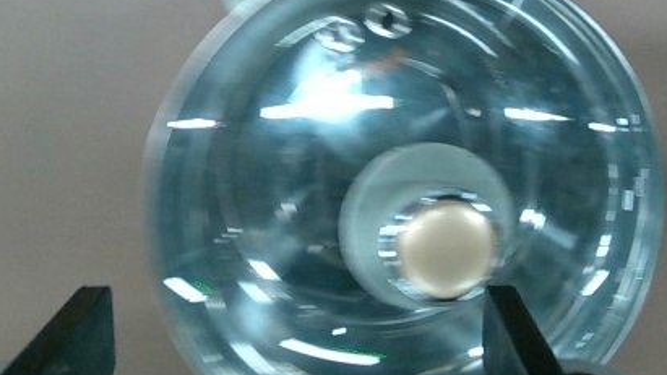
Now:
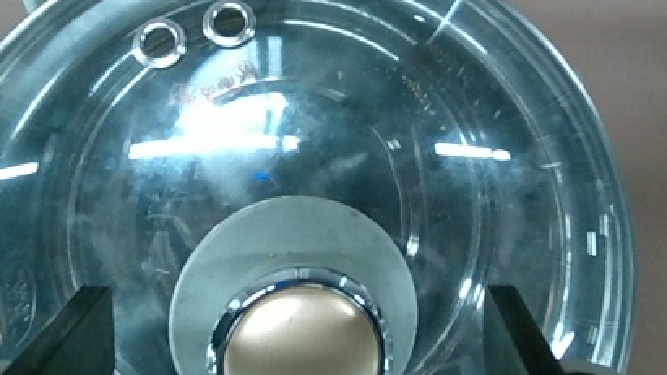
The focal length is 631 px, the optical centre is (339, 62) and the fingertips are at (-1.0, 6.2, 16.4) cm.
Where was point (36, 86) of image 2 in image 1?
[247, 56]
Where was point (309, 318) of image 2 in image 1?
[453, 214]
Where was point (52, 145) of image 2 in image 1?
[247, 103]
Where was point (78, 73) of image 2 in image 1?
[274, 48]
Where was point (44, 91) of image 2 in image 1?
[248, 65]
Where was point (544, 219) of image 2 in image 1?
[590, 178]
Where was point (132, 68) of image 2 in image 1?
[311, 50]
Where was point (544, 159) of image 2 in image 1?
[596, 129]
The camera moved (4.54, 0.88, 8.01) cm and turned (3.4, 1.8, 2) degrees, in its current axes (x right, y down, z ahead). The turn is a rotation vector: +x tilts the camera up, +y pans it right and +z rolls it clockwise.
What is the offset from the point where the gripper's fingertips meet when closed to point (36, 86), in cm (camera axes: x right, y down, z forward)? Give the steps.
Same point in image 1: (247, 56)
Lens distortion: small
Corrected for the turn = (247, 56) rotated by (-3.4, -1.8, -2) degrees = (227, 97)
Shift in x = 227 - 36 = 191 px
Pixels from centre = 227 - 339 = -112 px
Depth = (focal length · move right - pixels from centre · move ahead) / shift = (631 · 4.54 - (-112) · 8.01) / 191 = (2864.74 - (-897.12)) / 191 = 3761.86 / 191 = 19.7 cm
Right of the camera = (x - centre x) · depth / focal length = (36 - 339) · 19.7 / 631 = -9.5 cm
Down from the camera = (y - centre y) · depth / focal length = (86 - 62) · 19.7 / 631 = 0.7 cm
From the fingertips = (right, down, depth) - fingertips = (-9.5, 0.7, 19.7) - (-1.0, 6.2, 16.4) = (-8.5, -5.5, 3.3) cm
Between the fingers? no
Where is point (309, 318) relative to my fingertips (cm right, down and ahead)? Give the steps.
Same point in image 1: (453, 214)
Lens distortion: small
Corrected for the turn = (453, 214) rotated by (-3.4, -1.8, -2) degrees = (440, 250)
Shift in x = 440 - 309 = 131 px
Pixels from centre = 440 - 339 = 101 px
Depth = (focal length · move right - pixels from centre · move ahead) / shift = (631 · 4.54 - 101 · 8.01) / 131 = (2864.74 - 809.01) / 131 = 2055.73 / 131 = 15.7 cm
Right of the camera = (x - centre x) · depth / focal length = (309 - 339) · 15.7 / 631 = -0.7 cm
Down from the camera = (y - centre y) · depth / focal length = (318 - 62) · 15.7 / 631 = 6.4 cm
From the fingertips = (right, down, depth) - fingertips = (-0.7, 6.4, 15.7) - (-1.0, 6.2, 16.4) = (0.3, 0.2, -0.7) cm
Between the fingers? yes
